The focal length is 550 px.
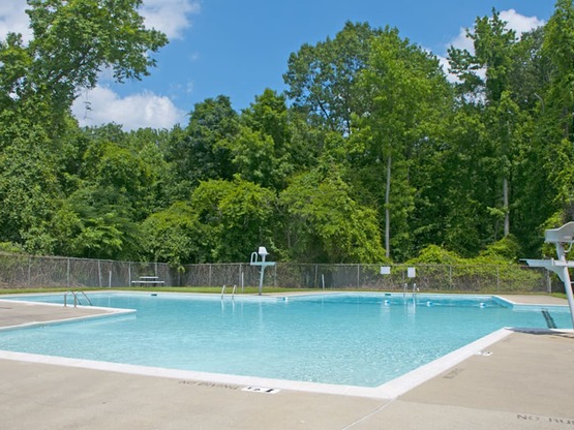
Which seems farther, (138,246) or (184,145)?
(184,145)

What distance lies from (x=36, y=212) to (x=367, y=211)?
20040 millimetres

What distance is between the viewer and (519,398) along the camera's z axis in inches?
226

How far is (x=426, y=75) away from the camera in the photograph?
40512 mm

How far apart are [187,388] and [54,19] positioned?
3435cm

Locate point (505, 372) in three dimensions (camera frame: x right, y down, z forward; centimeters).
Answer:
(292, 211, 724)

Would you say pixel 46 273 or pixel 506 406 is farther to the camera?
pixel 46 273

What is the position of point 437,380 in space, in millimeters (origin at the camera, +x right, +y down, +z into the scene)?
(1865, 2050, 6692)

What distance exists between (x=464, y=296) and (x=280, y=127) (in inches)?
722

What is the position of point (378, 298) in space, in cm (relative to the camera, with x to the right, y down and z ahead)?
(479, 437, 2855)

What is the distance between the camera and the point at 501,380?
21.9ft

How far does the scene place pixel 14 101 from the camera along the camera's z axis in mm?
33655

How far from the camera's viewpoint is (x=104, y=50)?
3488cm

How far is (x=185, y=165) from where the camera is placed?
44459mm

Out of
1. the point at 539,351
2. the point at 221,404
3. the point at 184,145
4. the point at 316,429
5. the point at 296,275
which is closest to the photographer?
the point at 316,429

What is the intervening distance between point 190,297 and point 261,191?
11340 mm

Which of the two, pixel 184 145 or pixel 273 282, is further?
pixel 184 145

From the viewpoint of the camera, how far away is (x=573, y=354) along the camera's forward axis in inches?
346

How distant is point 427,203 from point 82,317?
29.9 meters

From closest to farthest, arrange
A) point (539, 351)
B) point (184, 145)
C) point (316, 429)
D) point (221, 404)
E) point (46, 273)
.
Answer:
point (316, 429), point (221, 404), point (539, 351), point (46, 273), point (184, 145)

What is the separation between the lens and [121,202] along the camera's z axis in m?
37.7

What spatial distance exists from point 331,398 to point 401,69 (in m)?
33.8

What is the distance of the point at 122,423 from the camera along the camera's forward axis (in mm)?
4825
